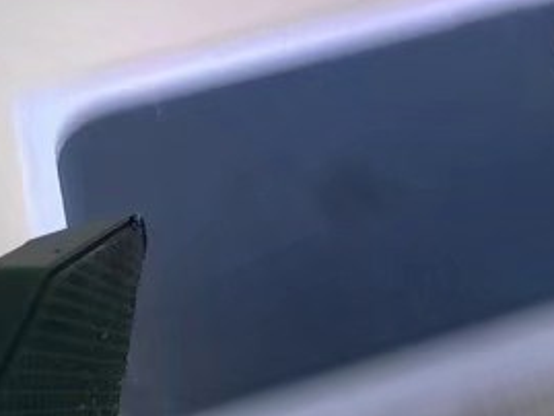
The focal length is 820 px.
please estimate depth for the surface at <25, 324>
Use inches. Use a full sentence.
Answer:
The surface at <25, 324> has a depth from the camera of 2.7 in.
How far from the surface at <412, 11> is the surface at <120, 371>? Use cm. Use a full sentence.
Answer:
Measured in 3D, the distance from the surface at <120, 371> to the surface at <412, 11> is 12.7 cm.
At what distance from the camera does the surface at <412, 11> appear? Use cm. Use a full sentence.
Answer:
The estimated depth of the surface at <412, 11> from the camera is 19.1 cm.
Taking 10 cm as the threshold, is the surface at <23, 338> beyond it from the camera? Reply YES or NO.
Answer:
NO.
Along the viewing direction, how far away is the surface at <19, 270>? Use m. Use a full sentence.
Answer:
The surface at <19, 270> sits 0.077 m from the camera.
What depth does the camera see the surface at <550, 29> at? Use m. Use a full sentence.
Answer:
Looking through the camera, the surface at <550, 29> is about 0.182 m away.
